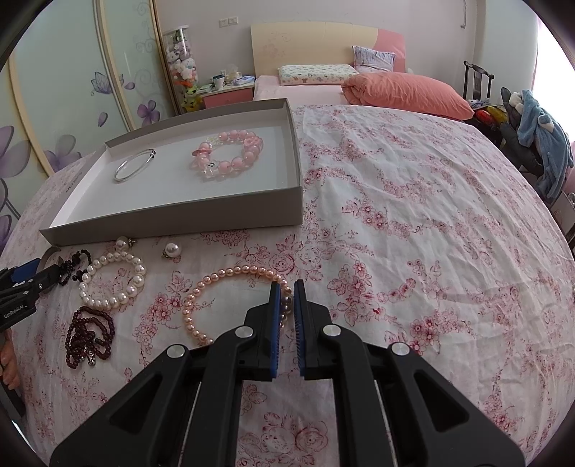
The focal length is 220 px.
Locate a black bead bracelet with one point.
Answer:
[74, 264]

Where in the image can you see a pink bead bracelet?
(230, 153)

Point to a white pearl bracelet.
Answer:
(113,280)

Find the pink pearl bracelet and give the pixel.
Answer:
(201, 291)

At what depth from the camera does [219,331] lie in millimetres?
115

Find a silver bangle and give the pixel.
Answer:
[134, 163]

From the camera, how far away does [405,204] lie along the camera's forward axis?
0.17 m

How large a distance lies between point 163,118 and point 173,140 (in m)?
1.94

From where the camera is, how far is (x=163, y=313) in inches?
4.82

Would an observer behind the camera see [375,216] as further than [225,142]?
No

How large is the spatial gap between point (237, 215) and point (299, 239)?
1.81 inches

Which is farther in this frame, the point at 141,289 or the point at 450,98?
the point at 450,98

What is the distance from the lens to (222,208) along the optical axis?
0.14m

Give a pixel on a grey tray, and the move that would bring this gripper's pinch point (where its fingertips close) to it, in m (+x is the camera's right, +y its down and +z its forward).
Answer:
[173,221], offset (-0.085, -0.045, 0.019)

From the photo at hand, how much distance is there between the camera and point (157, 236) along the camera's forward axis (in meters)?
0.16

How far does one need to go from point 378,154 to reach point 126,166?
34.2 cm

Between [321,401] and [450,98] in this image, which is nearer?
[321,401]

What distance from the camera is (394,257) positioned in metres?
0.14

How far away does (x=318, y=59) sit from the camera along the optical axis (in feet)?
5.17

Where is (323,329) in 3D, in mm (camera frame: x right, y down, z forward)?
(13, 34, 74)

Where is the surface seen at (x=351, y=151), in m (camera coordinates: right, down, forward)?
(0.070, -0.089, 0.223)

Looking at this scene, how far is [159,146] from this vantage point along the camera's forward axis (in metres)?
0.28

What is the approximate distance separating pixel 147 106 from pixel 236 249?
1970mm
